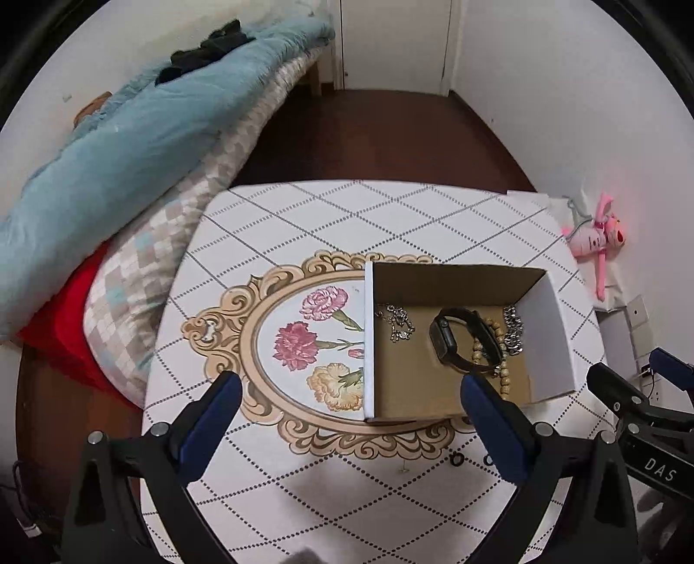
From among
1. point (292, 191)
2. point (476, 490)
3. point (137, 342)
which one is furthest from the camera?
point (292, 191)

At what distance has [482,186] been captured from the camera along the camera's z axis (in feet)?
3.45

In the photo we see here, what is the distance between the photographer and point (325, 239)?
310 mm

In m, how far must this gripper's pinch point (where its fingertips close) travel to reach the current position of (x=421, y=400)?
0.13

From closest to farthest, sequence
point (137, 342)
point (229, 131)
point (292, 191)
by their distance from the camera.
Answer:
point (137, 342), point (292, 191), point (229, 131)

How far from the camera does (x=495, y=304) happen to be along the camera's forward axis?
25.9cm

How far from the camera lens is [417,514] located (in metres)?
0.17

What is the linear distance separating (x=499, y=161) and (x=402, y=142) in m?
0.56

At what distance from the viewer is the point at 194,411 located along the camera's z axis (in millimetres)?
74

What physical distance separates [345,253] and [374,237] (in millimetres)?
41

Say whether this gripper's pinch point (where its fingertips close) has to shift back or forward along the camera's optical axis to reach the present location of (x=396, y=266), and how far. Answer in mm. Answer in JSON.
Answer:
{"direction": "forward", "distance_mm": 80}

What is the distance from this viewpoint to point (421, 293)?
24.3cm

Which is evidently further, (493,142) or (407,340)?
(493,142)

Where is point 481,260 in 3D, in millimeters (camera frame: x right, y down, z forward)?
(161, -42, 294)

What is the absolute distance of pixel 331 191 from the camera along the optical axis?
1.154 feet

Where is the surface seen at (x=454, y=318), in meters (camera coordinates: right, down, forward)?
(0.107, 0.024, 0.257)

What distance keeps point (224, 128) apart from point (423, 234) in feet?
1.45

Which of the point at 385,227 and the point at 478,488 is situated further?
the point at 385,227

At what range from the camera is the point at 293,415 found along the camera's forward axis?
8.54 inches

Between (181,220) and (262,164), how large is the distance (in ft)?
3.10

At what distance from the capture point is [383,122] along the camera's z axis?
4.347 ft

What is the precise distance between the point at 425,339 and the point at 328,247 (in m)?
0.15

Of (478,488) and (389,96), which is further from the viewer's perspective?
(389,96)

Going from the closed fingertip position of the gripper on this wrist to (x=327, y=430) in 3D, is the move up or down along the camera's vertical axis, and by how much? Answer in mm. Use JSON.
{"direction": "down", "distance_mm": 83}

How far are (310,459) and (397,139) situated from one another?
4.720ft

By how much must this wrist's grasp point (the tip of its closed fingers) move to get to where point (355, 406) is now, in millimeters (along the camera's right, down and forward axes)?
(5, 64, 90)

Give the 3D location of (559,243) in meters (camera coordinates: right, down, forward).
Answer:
(0.322, -0.080, 0.310)
